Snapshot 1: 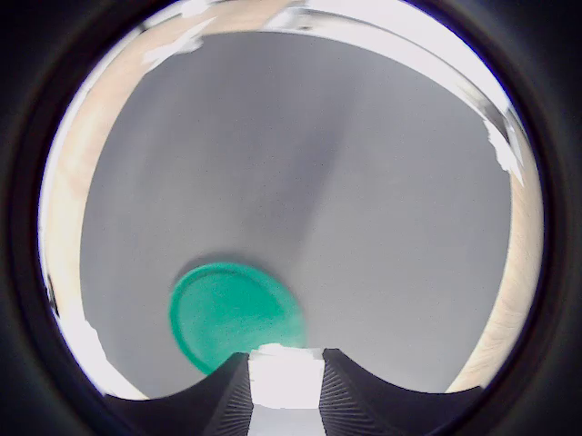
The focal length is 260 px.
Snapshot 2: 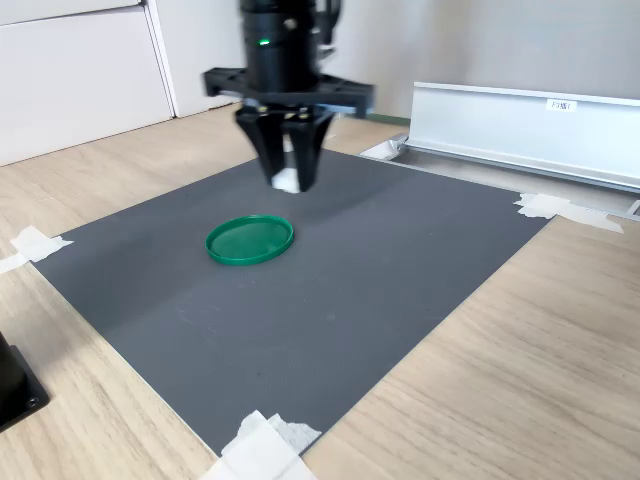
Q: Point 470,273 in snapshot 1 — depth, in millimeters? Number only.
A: 130
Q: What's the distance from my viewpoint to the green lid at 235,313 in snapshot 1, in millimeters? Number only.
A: 135
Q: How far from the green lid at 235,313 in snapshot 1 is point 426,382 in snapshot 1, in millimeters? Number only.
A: 160
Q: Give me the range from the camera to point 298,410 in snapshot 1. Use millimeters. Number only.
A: 130
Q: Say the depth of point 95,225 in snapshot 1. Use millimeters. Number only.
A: 149
